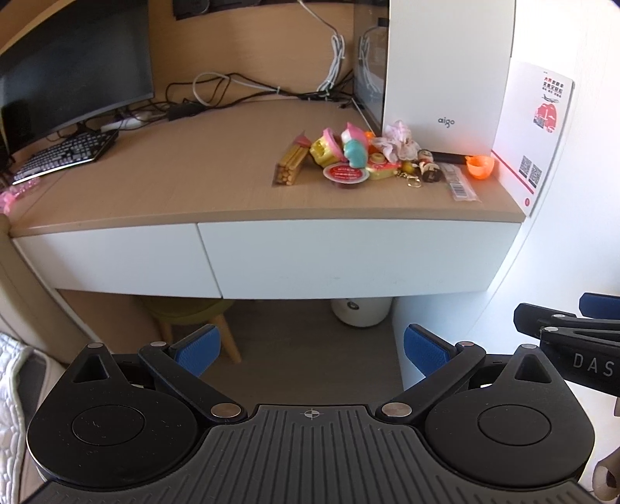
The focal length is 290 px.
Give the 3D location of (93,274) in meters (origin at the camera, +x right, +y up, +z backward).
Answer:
(-0.408, -0.025, -0.444)

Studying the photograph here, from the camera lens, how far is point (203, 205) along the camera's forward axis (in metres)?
0.36

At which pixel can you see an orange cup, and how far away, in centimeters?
(481,167), 38.3 centimeters

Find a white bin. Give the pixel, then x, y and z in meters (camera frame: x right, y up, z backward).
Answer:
(362, 310), at (0.213, -0.192, -1.123)

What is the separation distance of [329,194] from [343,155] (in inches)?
2.47

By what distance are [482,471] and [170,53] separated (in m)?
0.95

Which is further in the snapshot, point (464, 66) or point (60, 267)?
point (60, 267)

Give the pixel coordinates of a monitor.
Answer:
(74, 66)

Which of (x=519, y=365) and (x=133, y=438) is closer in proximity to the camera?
(x=133, y=438)

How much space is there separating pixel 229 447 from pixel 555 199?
0.42 meters

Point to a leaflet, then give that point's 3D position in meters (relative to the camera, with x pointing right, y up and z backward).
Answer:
[537, 128], at (0.314, 0.183, -0.278)

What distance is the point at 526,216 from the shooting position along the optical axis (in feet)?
1.10

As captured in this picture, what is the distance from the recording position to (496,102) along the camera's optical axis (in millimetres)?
344

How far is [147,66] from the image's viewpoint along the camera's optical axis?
0.54 m

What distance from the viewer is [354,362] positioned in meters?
1.07

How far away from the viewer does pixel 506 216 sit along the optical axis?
0.34m

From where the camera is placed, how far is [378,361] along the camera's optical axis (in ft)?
3.51

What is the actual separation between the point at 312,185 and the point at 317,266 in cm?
11.2

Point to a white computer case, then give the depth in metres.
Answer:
(446, 70), 0.326 metres

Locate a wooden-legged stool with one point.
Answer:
(194, 314)

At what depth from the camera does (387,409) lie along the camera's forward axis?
6.2 centimetres

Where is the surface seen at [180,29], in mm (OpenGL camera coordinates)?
(-354, 642, -560)

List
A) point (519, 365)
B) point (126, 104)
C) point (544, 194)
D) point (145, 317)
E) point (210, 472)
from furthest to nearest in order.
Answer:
point (145, 317) → point (126, 104) → point (544, 194) → point (519, 365) → point (210, 472)
